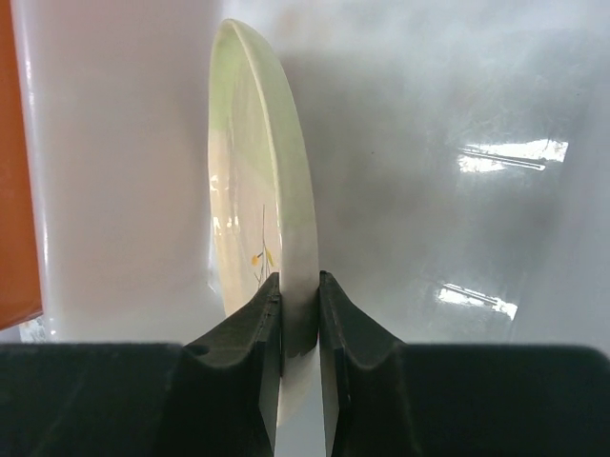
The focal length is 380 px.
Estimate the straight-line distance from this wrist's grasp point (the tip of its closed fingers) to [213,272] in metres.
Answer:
0.203

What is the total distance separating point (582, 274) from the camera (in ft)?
0.583

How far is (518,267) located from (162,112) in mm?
250

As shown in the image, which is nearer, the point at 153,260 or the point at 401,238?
the point at 401,238

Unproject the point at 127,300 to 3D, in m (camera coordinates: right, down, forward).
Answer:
(-0.138, 0.052, 0.288)

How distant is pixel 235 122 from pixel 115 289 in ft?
0.515

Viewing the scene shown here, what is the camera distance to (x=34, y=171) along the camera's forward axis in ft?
0.740

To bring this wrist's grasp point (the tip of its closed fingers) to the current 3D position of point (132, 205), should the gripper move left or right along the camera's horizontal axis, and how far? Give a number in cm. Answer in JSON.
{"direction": "left", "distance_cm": 12.5}

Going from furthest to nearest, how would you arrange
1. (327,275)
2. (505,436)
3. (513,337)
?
1. (513,337)
2. (327,275)
3. (505,436)

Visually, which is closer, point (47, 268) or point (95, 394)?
point (95, 394)

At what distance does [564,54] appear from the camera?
16.6 centimetres

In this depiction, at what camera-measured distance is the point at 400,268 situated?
0.230 meters

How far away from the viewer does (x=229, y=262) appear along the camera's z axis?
0.875 feet

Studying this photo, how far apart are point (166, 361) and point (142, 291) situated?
0.950ft

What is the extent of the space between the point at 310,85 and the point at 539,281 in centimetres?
17.7

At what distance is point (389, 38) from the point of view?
0.210 metres

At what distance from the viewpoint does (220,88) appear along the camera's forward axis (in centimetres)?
22.3

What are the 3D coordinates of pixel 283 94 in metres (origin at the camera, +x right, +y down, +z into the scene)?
(-0.007, -0.047, 0.128)

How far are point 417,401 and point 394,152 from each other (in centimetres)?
20.3

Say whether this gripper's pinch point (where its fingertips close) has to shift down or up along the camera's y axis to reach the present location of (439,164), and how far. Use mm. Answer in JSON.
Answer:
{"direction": "up", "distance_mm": 57}

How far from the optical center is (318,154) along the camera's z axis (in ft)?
0.821

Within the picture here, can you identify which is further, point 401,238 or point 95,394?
point 401,238

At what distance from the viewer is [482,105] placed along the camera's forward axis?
0.188 metres

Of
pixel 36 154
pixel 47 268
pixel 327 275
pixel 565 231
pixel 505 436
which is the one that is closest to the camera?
pixel 505 436

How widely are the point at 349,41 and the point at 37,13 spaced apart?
0.578 feet

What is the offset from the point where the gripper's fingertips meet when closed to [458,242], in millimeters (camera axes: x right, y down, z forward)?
(87, -14, 58)

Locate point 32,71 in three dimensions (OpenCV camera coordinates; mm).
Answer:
(-155, -92, 211)
